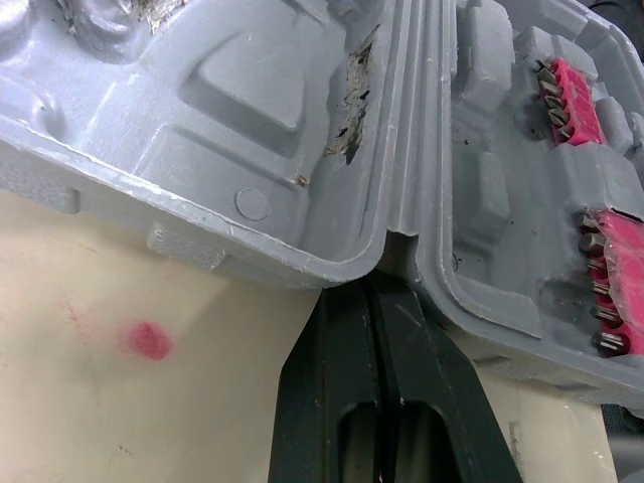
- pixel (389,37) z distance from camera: 4.2 inches
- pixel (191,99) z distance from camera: 3.7 inches
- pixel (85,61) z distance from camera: 3.3 inches
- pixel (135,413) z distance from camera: 3.4 inches
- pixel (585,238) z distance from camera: 4.6 inches
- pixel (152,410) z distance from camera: 3.4 inches
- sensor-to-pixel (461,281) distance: 3.3 inches
